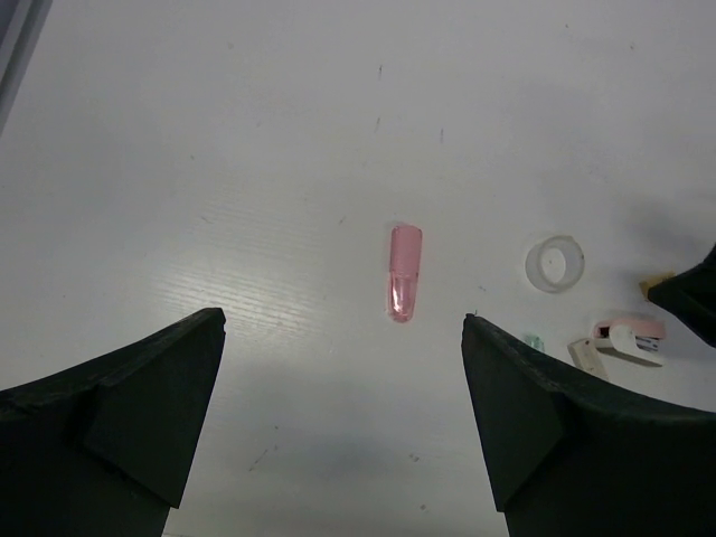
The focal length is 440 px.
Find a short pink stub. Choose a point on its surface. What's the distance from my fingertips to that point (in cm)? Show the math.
Where the fingertips would meet: pixel (340, 321), depth ≈ 14.9 cm
Short pink stub: pixel (405, 273), depth ≈ 38.3 cm
Ahead = object depth − fingertip depth = 38.3 − 14.9 = 23.4 cm
Right of the fingertips ≈ 4.7 cm
Down from the fingertips ≈ -1.6 cm
Total distance = √(ahead² + right² + down²) = √(23.4² + 4.7² + (-1.6)²) = 23.9 cm
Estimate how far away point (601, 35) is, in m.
0.480
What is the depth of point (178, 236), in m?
0.364
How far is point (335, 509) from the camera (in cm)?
35.0
